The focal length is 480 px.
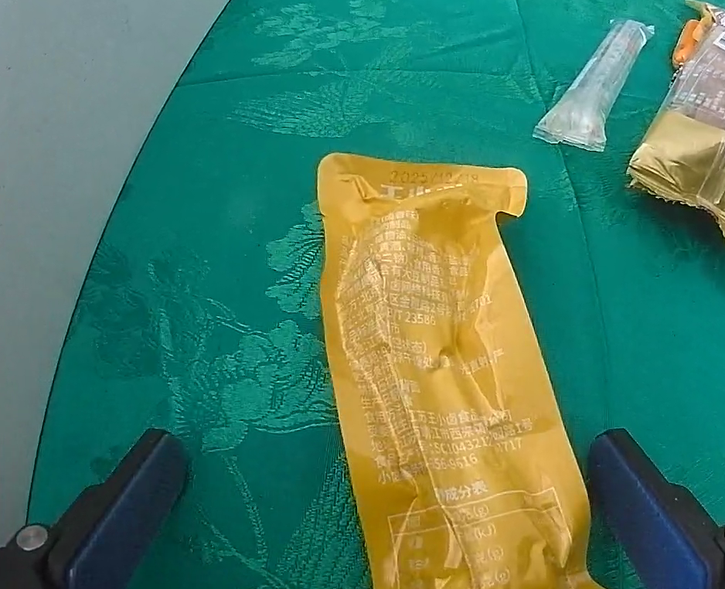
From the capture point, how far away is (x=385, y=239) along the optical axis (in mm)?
116

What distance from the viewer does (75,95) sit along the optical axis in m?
0.127

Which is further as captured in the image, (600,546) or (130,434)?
(130,434)

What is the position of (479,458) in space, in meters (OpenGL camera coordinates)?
(0.023, -0.033, -0.090)

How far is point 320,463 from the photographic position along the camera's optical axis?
0.111m

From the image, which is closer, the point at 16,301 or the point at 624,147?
the point at 16,301

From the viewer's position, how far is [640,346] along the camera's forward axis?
12.2 centimetres

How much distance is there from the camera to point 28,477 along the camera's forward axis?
10.6 centimetres

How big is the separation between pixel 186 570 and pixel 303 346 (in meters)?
0.067

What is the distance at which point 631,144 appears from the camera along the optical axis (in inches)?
6.74

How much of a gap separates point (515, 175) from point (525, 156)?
0.033 m

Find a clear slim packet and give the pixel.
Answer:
[597,86]

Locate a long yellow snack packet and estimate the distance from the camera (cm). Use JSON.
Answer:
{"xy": [443, 430], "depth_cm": 9.4}

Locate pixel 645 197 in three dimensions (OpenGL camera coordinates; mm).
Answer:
(106, 37, -154)

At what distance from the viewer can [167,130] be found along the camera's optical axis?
18.6 cm

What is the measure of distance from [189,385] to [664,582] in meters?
0.122

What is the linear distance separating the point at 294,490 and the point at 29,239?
10.2 cm

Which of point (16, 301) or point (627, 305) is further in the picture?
point (627, 305)

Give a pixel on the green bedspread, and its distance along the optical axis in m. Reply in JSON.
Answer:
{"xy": [454, 21], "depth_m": 0.230}

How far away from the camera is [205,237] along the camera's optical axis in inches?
5.94
